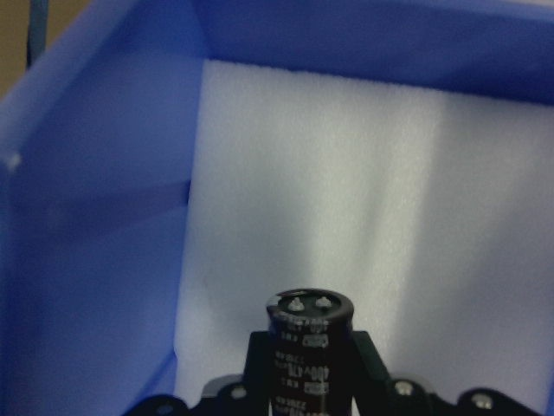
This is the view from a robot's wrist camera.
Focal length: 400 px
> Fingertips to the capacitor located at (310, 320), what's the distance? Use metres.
roughly 0.026 m
